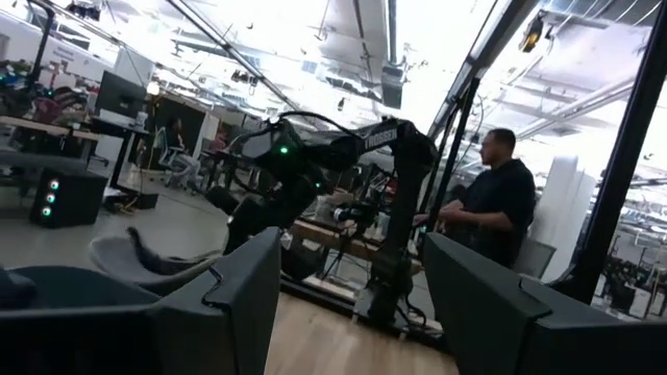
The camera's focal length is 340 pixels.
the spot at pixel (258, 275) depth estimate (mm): 76
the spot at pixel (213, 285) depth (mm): 67
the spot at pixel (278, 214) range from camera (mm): 482
